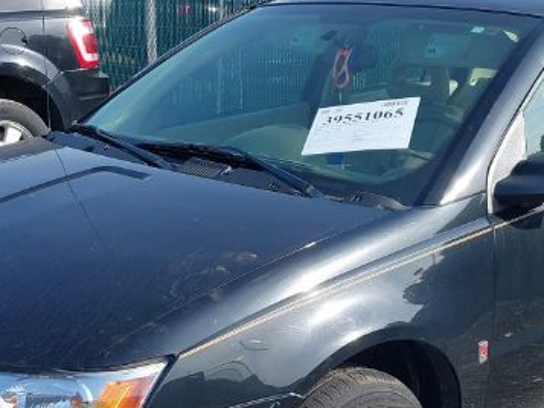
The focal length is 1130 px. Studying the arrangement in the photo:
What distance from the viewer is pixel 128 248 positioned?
309 cm

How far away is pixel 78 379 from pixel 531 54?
1985 millimetres

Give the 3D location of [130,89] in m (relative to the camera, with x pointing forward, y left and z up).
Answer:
(4.64, 0.58, 0.46)

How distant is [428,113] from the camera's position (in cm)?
370

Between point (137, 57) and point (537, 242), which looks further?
point (137, 57)

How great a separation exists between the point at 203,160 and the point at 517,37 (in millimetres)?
1145

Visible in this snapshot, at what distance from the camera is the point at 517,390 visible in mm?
3650

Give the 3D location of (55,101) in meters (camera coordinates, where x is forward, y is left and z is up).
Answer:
(8.27, 1.57, 0.74)

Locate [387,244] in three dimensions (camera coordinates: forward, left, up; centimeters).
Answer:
(320, -33, -12)

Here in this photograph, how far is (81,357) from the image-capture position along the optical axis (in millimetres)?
2644

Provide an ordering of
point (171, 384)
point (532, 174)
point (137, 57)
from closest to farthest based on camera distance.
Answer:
point (171, 384)
point (532, 174)
point (137, 57)

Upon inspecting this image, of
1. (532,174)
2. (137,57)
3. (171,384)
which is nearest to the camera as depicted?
(171,384)

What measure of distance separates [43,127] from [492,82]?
5.14 metres

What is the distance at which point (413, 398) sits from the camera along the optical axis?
325 centimetres

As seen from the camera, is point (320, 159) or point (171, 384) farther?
point (320, 159)

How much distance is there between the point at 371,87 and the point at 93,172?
1005 mm

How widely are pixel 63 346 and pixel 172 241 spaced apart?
55 centimetres

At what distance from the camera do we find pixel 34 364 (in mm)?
2634

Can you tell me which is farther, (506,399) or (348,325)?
(506,399)

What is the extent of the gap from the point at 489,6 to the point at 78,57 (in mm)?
4877

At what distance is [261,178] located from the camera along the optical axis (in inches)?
141

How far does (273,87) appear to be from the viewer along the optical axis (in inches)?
165

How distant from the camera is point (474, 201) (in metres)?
3.44
